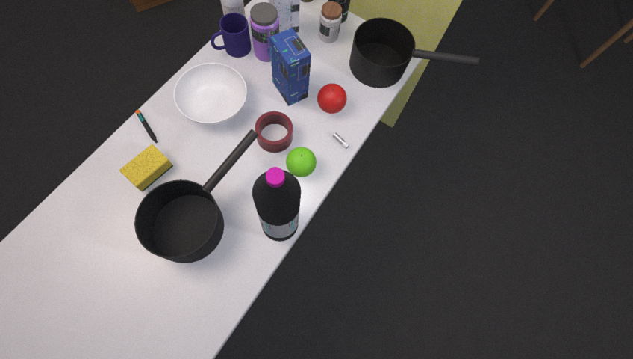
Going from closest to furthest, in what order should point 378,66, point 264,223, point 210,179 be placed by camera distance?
1. point 264,223
2. point 210,179
3. point 378,66

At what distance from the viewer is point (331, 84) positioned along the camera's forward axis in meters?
0.917

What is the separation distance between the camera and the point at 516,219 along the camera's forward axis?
159.5cm

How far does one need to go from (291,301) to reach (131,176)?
832mm

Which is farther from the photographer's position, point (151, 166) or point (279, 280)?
point (279, 280)

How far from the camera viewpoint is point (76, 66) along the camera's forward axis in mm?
1719

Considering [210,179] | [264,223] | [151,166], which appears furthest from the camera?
[151,166]

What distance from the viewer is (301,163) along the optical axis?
83.3cm

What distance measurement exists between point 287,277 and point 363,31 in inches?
37.99

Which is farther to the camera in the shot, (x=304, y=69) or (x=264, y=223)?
(x=304, y=69)

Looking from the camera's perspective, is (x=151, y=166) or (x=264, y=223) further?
(x=151, y=166)

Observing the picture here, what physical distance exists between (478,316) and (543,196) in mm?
666

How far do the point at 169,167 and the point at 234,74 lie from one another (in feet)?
0.991

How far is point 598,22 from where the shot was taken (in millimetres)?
2087

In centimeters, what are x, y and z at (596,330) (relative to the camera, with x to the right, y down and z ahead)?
(115.7, 62.1, 144.4)

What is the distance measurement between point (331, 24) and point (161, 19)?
1.305 m

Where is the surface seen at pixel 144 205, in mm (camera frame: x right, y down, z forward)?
(-372, 56, 756)

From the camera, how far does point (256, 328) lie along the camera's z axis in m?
1.354

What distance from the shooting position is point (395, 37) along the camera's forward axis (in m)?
1.020

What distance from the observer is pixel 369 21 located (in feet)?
3.202

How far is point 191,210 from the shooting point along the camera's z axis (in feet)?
2.746

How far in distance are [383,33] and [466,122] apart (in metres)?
0.939

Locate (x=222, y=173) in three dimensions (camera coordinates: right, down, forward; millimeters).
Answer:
(-209, -12, 774)
